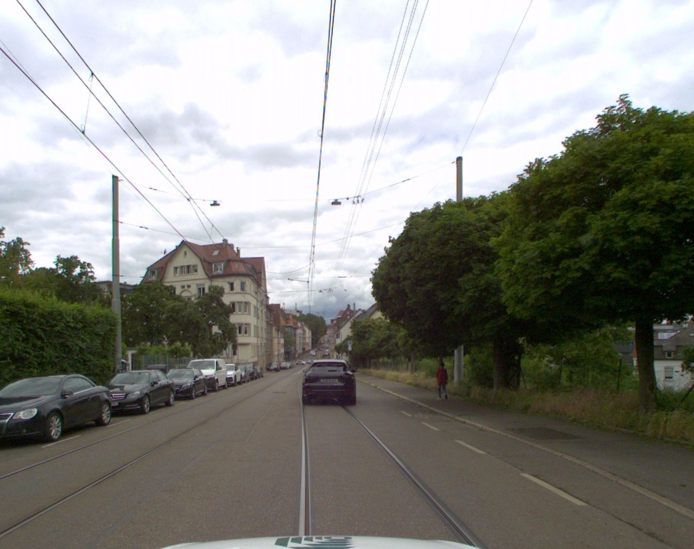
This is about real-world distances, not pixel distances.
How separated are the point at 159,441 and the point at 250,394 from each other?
46.3 feet

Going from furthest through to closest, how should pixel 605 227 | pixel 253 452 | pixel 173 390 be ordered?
pixel 173 390 > pixel 605 227 > pixel 253 452

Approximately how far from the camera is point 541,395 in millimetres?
14427

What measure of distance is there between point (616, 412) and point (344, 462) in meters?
7.24

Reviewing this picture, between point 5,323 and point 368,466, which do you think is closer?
point 368,466

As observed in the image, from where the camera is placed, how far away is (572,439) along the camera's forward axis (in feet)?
29.5

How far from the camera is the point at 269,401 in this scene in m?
18.4

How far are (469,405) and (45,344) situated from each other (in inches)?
588

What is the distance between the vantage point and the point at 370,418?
1258 centimetres

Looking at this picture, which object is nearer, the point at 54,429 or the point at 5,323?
the point at 54,429

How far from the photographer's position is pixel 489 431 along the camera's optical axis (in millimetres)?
10470

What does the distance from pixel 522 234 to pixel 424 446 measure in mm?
4672

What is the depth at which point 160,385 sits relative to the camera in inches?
626

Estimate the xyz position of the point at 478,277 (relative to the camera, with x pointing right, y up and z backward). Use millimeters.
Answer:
(3786, -139, -14269)

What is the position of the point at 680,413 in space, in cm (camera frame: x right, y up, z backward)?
(623, -261, -906)

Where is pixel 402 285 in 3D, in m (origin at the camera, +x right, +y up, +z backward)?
(1.79, -0.42, -15.99)

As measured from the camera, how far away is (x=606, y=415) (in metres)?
11.1

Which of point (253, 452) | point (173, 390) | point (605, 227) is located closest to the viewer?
point (253, 452)

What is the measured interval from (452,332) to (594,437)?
7823 mm

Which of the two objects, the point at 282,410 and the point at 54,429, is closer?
the point at 54,429

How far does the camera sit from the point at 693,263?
31.9 feet

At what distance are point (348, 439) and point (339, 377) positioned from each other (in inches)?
276

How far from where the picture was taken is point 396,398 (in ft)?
69.2
